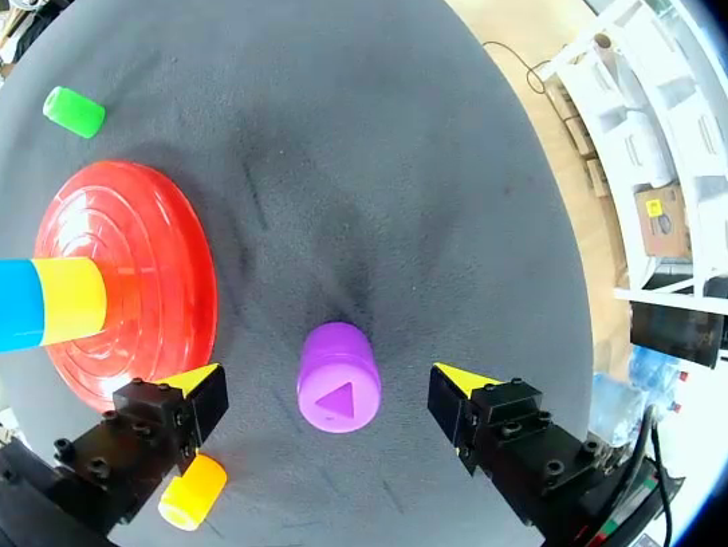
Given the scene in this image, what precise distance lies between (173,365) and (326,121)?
0.504 feet

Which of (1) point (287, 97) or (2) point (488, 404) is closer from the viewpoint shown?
(2) point (488, 404)

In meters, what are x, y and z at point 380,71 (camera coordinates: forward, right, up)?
(0.139, 0.013, 0.121)

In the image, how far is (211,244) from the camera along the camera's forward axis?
13.7 cm

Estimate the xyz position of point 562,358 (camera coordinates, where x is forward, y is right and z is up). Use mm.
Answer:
(157, 140, -59)

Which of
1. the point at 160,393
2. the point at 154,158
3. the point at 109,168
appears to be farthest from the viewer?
the point at 154,158

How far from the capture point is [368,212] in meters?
0.143

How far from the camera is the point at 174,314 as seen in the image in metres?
0.114

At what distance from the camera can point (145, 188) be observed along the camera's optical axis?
0.112 metres

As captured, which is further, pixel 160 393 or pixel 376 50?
pixel 376 50

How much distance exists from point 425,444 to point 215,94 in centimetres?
25.5

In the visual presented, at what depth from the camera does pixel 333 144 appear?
0.458 ft

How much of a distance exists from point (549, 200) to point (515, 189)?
2.9 cm

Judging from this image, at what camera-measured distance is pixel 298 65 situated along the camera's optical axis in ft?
0.444

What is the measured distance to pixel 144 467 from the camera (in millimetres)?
37

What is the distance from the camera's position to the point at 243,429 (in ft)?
0.465

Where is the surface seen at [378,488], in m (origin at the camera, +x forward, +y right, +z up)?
(0.150, 0.014, -0.144)

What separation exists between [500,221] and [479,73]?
0.340 ft

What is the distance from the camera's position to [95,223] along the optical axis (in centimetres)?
10.7

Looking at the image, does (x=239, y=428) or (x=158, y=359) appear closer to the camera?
(x=158, y=359)

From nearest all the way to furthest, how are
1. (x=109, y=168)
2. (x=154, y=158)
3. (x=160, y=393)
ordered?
(x=160, y=393), (x=109, y=168), (x=154, y=158)

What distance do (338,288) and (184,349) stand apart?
0.085 meters

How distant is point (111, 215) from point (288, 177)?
106 mm
